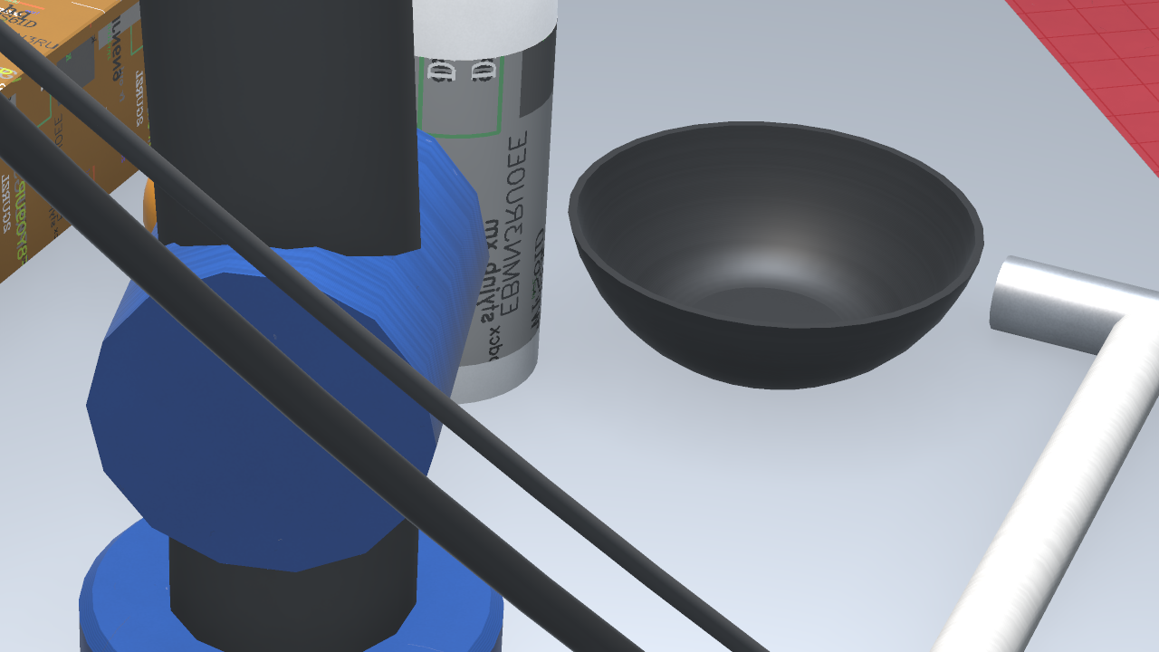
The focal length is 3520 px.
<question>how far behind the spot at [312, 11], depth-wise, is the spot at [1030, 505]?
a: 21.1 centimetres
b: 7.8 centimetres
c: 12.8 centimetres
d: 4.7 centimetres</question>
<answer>a</answer>
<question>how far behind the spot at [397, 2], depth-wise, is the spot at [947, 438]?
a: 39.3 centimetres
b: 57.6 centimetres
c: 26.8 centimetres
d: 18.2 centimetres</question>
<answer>c</answer>
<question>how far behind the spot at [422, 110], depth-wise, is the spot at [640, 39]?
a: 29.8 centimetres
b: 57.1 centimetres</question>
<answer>a</answer>
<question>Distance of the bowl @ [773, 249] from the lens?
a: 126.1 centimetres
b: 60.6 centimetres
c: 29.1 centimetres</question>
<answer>a</answer>
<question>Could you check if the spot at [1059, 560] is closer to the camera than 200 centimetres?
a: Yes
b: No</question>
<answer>a</answer>
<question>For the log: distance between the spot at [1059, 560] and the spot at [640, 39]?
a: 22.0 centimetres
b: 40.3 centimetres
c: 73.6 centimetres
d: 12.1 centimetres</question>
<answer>b</answer>
